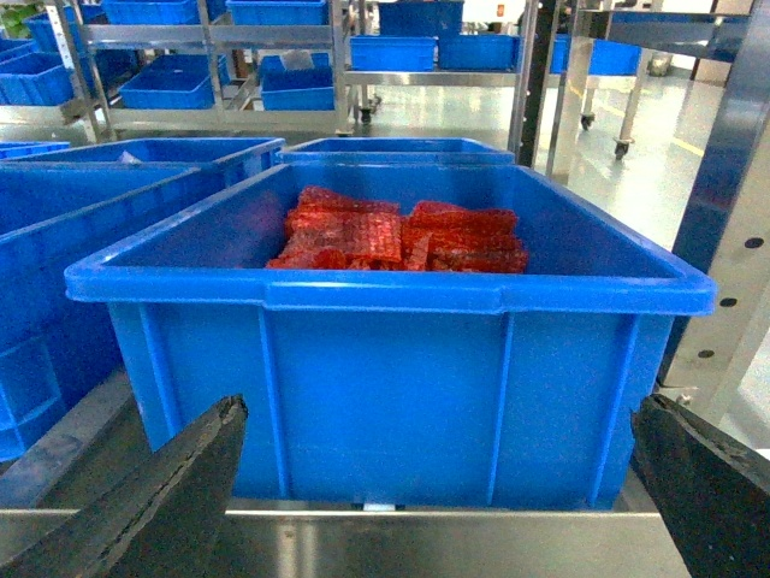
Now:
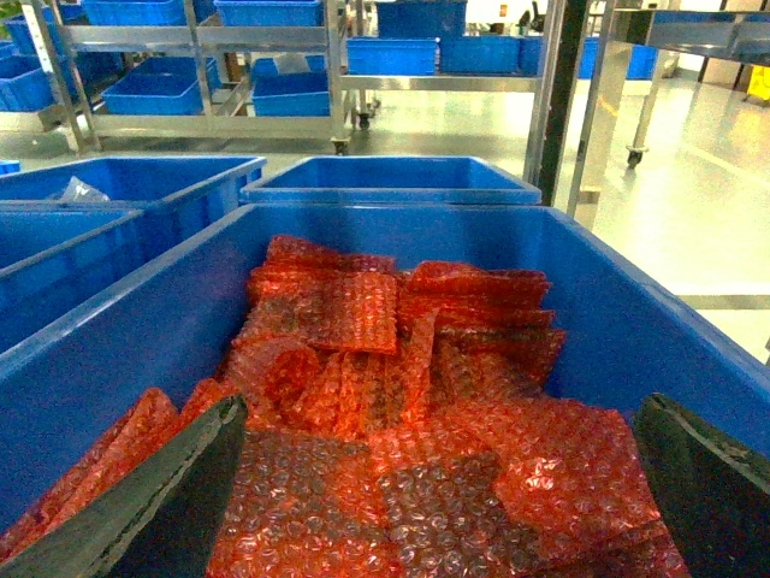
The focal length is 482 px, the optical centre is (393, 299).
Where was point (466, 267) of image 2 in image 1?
[454, 207]
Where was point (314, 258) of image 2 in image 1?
[336, 203]
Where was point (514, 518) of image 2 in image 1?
hidden
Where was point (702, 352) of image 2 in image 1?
[595, 225]
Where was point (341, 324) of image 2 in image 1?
[359, 243]
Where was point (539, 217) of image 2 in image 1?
[512, 172]
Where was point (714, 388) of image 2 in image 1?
[599, 244]
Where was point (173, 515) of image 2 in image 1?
on the gripper
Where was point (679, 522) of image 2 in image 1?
on the gripper
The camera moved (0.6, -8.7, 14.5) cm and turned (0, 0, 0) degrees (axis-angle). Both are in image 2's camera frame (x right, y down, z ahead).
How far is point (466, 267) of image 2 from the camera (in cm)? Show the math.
Same point in image 1: (454, 207)
Lens distortion: small
Corrected for the turn = (454, 207) rotated by (0, 0, 0) degrees = (454, 207)
Disparity in y = 207 - 267 = -60 px
Pixels from centre = 207 - 299 = -92 px
Depth = (focal length × move down - pixels from centre × move ahead) / disparity = (482 × (-8.7) - (-92) × 14.5) / (-60) = (-4193.4 - (-1334)) / (-60) = -2859.4 / (-60) = 47.7 cm
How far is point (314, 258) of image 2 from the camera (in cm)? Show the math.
Same point in image 1: (336, 203)
Lens distortion: small
Corrected for the turn = (336, 203) rotated by (0, 0, 0) degrees = (336, 203)
Disparity in y = 203 - 258 = -55 px
Pixels from centre = 203 - 299 = -96 px
Depth = (focal length × move down - pixels from centre × move ahead) / disparity = (482 × (-8.7) - (-96) × 14.5) / (-55) = (-4193.4 - (-1392)) / (-55) = -2801.4 / (-55) = 50.9 cm
